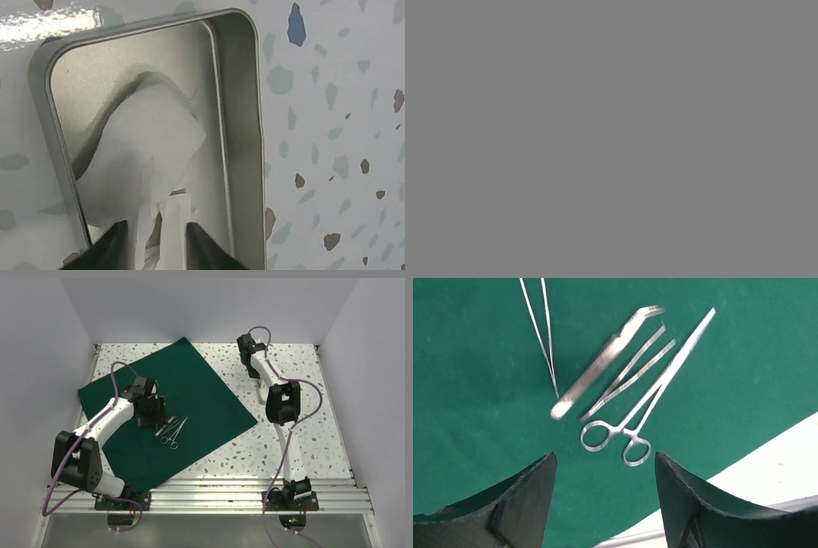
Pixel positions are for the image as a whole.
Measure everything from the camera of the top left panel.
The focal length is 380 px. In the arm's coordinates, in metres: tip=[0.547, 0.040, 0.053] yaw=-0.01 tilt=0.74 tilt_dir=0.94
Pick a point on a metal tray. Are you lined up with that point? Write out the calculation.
Metal tray: pixel (237, 124)
Going straight down, the gripper lands at: (132, 213)
Gap right in the picture ≈ 0.061 m
Gap up in the picture ≈ 0.036 m
Picture right, in the arm's axes = (cos(yaw), sin(yaw)) = (cos(-0.01), sin(-0.01)) = (1.000, -0.010)
Picture up, in the arm's axes = (-sin(yaw), cos(yaw)) = (0.010, 1.000)
Move = gap right * picture right + gap up * picture up = 0.061 * (1.000, -0.010) + 0.036 * (0.010, 1.000) = (0.061, 0.035) m
New position = tip + move = (0.547, 0.040) + (0.061, 0.035) = (0.608, 0.075) m
Length of the move = sqrt(0.061^2 + 0.035^2) = 0.070 m
Lined up (within 0.02 m)? 0.070 >= 0.02, so no
